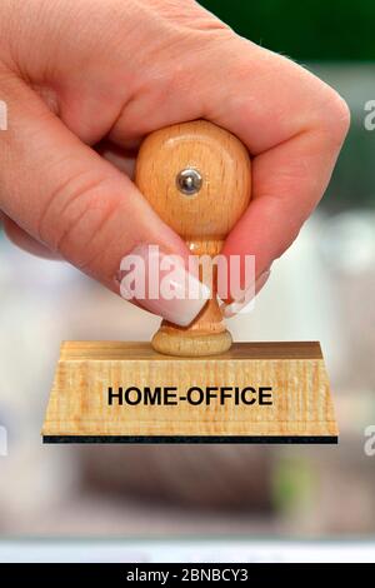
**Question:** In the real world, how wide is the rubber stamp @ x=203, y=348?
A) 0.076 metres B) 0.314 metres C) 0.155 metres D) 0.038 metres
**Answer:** A

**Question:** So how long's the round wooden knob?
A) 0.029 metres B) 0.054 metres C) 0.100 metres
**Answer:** B

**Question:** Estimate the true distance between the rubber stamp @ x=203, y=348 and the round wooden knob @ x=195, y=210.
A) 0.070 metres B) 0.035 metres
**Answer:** B

